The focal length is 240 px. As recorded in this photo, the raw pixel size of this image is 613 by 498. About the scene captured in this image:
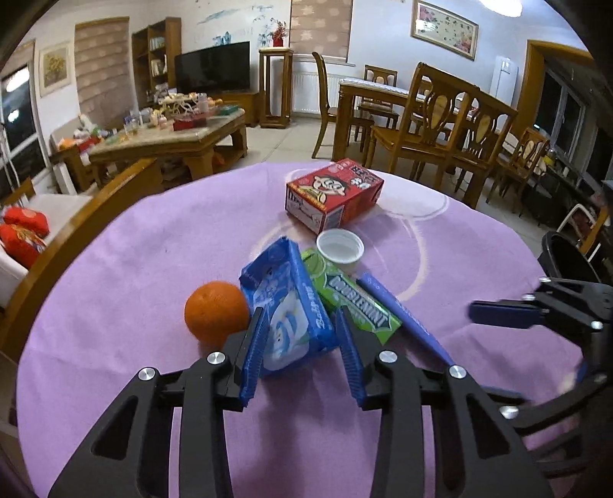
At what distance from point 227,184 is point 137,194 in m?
0.671

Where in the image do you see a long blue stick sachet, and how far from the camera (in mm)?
(398, 307), 143 mm

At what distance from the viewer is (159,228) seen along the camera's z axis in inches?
8.23

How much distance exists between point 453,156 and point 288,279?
172.2 centimetres

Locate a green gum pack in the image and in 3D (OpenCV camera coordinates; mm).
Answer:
(356, 303), at (33, 28, 140)

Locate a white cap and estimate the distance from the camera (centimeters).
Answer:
(340,247), 18.2 centimeters

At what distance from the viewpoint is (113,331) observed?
0.132 m

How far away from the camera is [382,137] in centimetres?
137.2

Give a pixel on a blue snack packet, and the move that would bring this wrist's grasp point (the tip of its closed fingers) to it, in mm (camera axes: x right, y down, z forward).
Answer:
(285, 307), offset (-8, -9, -9)

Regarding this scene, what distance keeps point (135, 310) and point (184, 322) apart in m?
0.047

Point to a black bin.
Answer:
[566, 261]

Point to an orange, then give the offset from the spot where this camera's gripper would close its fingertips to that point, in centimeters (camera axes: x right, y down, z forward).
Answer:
(215, 312), offset (-4.7, -0.4, -1.0)

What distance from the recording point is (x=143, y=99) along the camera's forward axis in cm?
263.7

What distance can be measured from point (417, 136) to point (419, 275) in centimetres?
151.7

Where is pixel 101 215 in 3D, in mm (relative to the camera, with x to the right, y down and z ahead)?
(-632, -130, 541)

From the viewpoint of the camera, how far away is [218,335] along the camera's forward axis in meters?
0.122

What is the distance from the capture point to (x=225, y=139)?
81.14 inches

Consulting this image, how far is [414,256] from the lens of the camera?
0.655 feet

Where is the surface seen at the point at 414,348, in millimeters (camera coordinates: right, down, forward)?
(76, 62, 139)

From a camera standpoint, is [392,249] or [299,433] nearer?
[299,433]

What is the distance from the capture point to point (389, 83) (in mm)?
2323

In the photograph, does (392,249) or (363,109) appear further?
(363,109)

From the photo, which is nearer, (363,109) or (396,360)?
(396,360)
